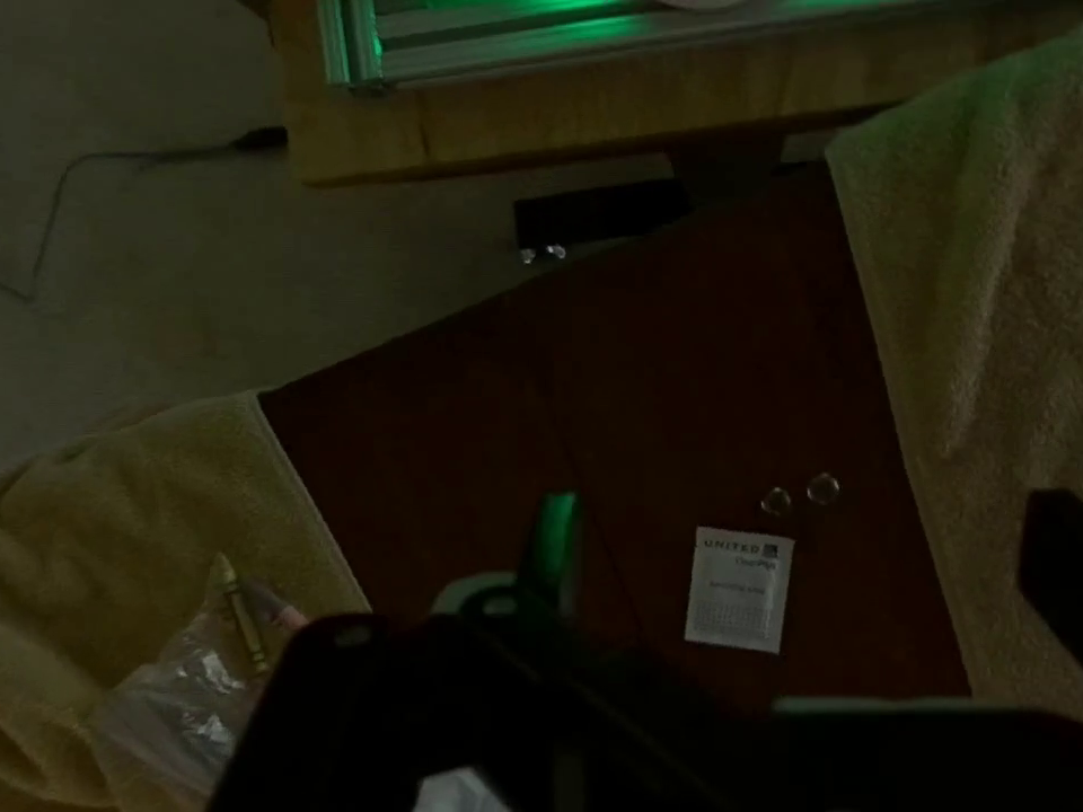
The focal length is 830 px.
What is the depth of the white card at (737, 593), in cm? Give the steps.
Real span ~ 7.8 cm
Edges: (730, 647), (745, 534)
Apparent span = sqrt((745 - 730)**2 + (647 - 534)**2) = 114 px
Depth = focal length * real span / apparent span = 830 * 7.8 / 114 = 56.8 cm
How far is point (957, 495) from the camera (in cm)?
52.5
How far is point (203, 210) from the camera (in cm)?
138.3
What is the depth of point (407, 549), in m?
0.576
